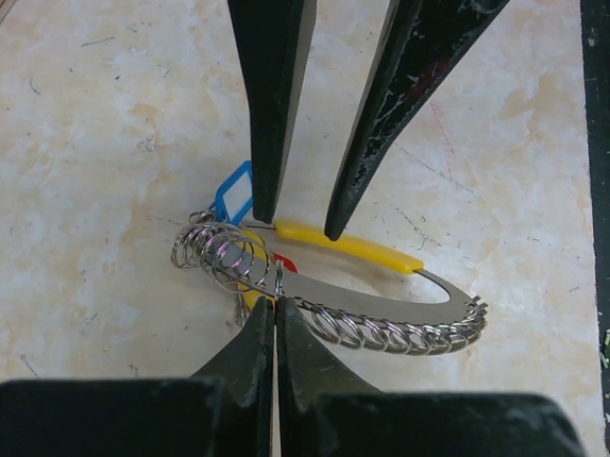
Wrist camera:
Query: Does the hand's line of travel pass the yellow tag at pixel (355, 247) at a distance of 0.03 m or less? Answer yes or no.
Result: No.
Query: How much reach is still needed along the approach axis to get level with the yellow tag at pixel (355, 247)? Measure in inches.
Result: 2.6 in.
